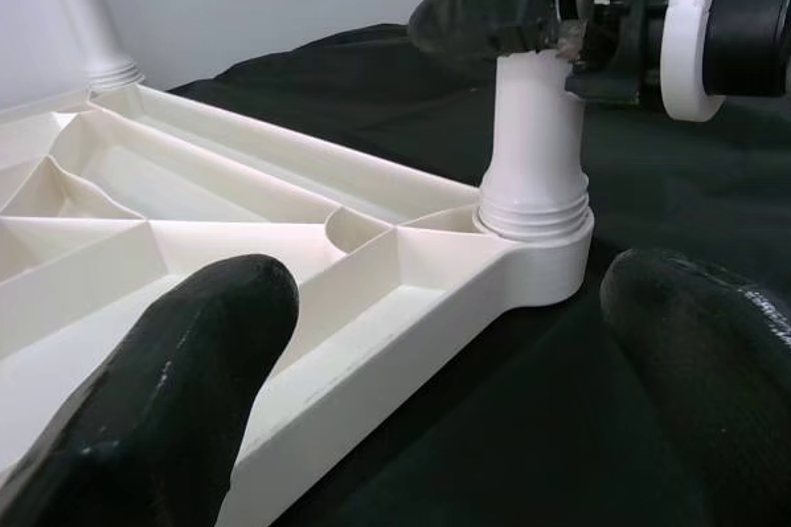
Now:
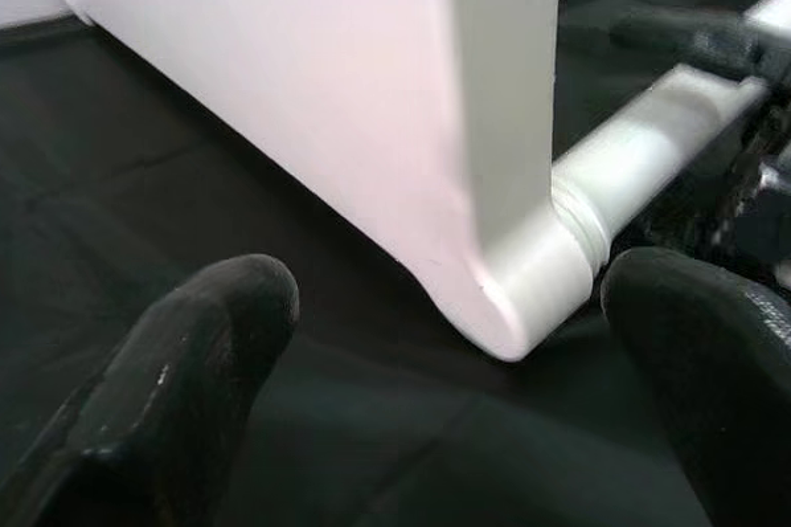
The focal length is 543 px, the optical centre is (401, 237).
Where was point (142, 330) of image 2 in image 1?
on the gripper
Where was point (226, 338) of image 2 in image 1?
on the gripper
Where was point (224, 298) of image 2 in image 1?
on the gripper
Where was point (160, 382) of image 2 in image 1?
on the gripper
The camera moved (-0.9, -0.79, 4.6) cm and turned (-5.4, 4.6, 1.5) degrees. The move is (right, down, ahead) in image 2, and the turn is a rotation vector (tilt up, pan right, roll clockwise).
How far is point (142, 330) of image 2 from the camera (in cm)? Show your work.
Same point in image 1: it moves with the camera, so can't triangulate
Estimated depth ≈ 7.0 cm
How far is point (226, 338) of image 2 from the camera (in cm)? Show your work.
Same point in image 1: it moves with the camera, so can't triangulate
Estimated depth ≈ 7.2 cm
